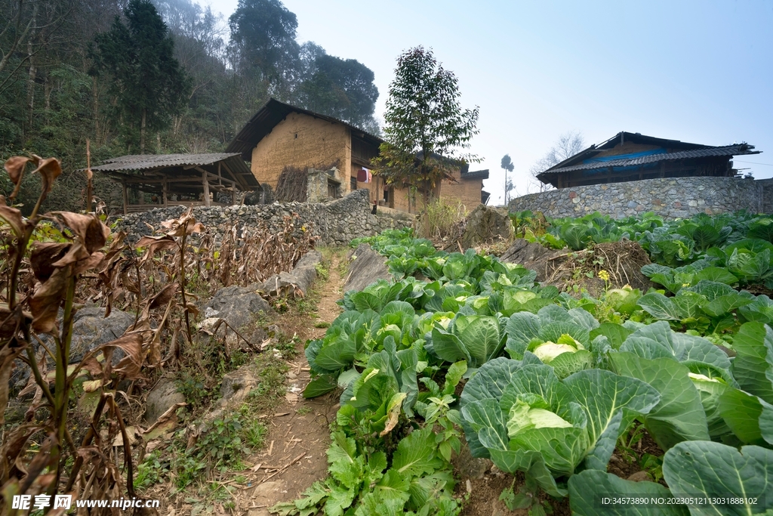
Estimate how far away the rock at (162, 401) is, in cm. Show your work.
Opposite edges: (145, 418), (181, 392)
Real size ≈ 27.0 cm
Apparent size = sqrt((181 - 145)^2 + (418 - 392)^2) = 44 px
Focal length ≈ 340 px
Distance from the camera = focal length * real size / apparent size = 340 * 27.0 / 44 = 208.6 cm
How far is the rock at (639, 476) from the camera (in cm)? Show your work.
Opposite edges: (627, 478), (652, 477)
Real size ≈ 5.9 cm
Apparent size = sqrt((652 - 627)^2 + (478 - 477)^2) = 25 px
Distance from the camera = focal length * real size / apparent size = 340 * 5.9 / 25 = 80.2 cm
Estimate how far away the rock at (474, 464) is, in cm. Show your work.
Opposite edges: (460, 450), (490, 470)
Real size ≈ 12.3 cm
Apparent size = sqrt((490 - 460)^2 + (470 - 450)^2) = 36 px
Distance from the camera = focal length * real size / apparent size = 340 * 12.3 / 36 = 116.2 cm
